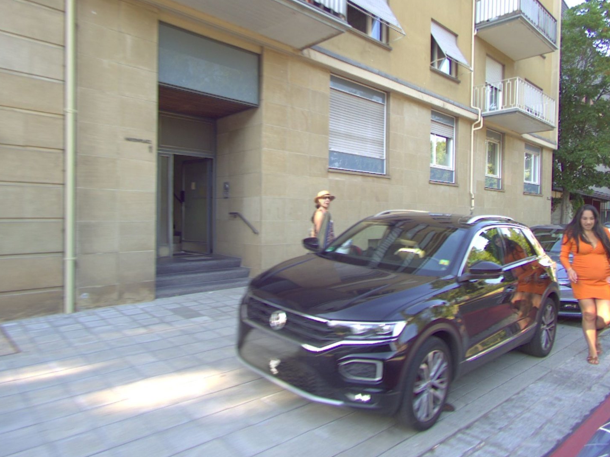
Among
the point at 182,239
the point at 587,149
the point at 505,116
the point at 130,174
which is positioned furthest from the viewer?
the point at 587,149

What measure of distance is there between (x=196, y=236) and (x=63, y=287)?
416 cm

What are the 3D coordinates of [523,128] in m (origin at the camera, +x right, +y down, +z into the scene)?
(8.39, -3.72, 16.84)

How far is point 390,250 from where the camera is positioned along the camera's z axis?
535 cm

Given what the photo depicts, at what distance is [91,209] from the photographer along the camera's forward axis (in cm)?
579

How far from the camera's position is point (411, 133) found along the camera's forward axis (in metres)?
11.9

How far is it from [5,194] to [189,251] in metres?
4.60

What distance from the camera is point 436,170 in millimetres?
13107

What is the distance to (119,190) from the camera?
608 cm

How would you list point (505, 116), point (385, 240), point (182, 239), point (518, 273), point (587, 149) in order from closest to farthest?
point (518, 273) → point (385, 240) → point (182, 239) → point (505, 116) → point (587, 149)

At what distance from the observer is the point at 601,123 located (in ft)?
71.1

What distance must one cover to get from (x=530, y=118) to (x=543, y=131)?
5.65 meters

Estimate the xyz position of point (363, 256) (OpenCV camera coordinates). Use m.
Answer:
(0.53, 0.24, 3.97)

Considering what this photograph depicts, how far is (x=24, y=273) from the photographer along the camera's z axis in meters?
5.25

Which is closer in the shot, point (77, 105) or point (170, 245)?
point (77, 105)

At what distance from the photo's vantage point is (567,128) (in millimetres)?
21910

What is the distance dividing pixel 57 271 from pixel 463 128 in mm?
12633

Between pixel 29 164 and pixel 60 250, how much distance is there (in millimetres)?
1172

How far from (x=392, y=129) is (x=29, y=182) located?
337 inches

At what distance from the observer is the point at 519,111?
14.2m

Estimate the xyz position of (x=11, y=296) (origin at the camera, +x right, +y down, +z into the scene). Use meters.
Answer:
(-3.75, 0.84, 5.13)

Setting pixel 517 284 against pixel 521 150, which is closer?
pixel 517 284
